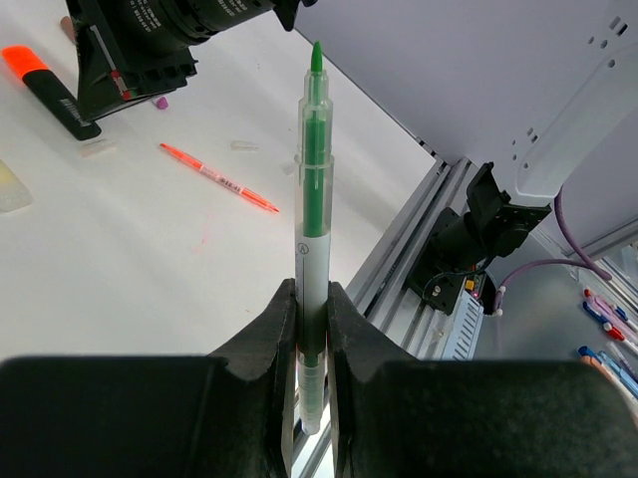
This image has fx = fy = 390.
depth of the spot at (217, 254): 14.2 inches
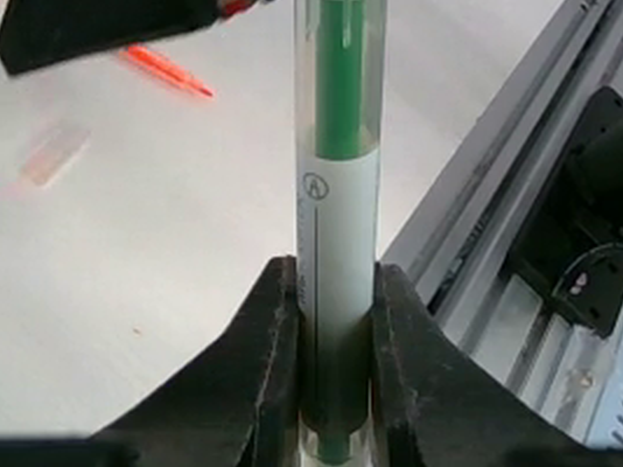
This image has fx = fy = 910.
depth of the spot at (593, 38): 26.4 inches
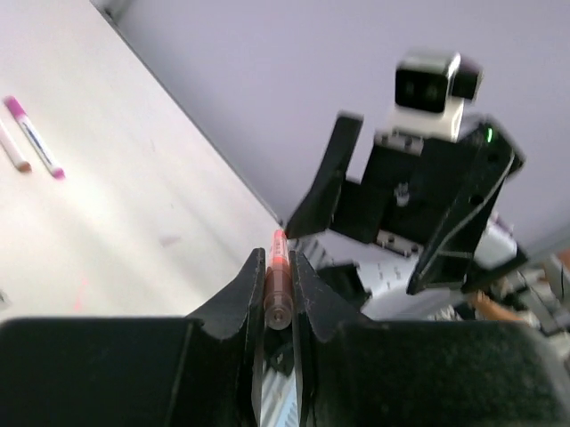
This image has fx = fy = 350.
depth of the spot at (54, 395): 1.2 inches
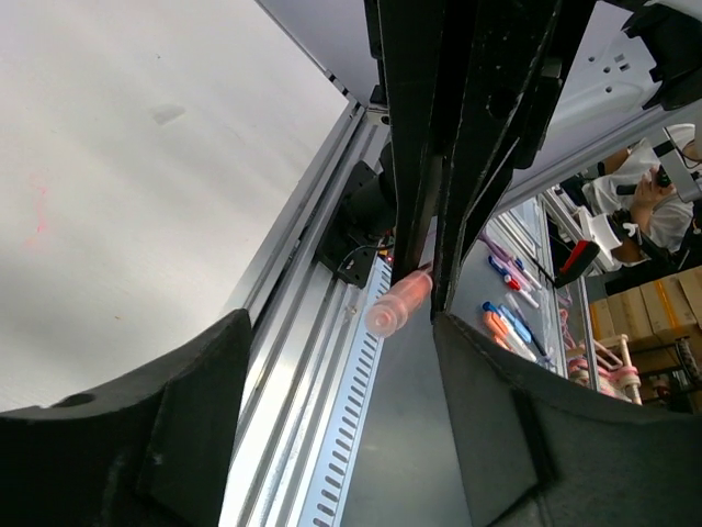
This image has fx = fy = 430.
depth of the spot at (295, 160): 19.9 inches
